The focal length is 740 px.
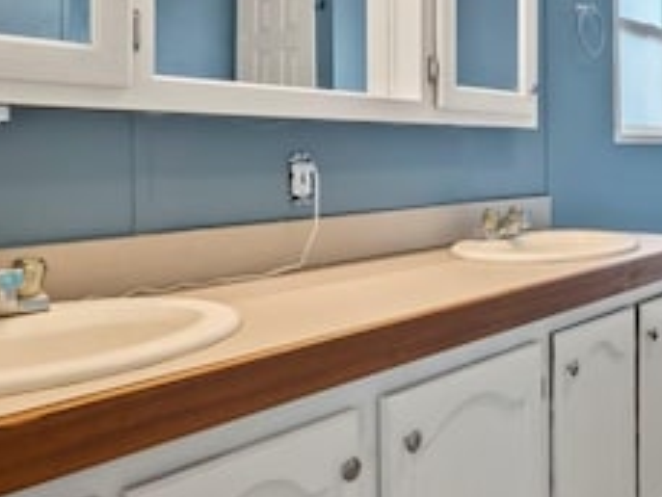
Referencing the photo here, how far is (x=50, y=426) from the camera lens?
0.83m

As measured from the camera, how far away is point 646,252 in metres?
1.68

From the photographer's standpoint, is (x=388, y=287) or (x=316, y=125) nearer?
(x=388, y=287)

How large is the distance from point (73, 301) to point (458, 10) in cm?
114

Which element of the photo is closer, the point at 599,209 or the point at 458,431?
the point at 458,431

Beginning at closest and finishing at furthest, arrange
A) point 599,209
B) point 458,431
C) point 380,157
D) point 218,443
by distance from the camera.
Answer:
point 218,443 → point 458,431 → point 380,157 → point 599,209

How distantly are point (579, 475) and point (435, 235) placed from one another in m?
0.70

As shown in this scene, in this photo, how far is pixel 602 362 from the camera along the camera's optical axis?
62.7 inches

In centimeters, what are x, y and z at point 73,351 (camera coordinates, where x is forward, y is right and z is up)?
(124, -34, -14)

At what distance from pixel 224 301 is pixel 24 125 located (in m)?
0.42

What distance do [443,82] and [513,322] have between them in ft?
2.46

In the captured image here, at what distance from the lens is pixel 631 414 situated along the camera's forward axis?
1.71m

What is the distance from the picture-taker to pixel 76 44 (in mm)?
1306

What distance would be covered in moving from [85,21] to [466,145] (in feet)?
3.47

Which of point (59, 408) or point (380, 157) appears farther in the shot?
point (380, 157)

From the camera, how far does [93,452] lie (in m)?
0.87

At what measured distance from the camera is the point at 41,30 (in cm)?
129

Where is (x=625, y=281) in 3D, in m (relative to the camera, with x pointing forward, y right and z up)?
(1.60, 0.68, -0.08)

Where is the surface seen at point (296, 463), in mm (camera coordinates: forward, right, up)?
(1065, -26, -280)

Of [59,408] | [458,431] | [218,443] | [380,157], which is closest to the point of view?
[59,408]

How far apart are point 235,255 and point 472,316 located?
53 cm

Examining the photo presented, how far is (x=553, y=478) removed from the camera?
1499 millimetres

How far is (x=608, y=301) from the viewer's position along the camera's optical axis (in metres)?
1.59
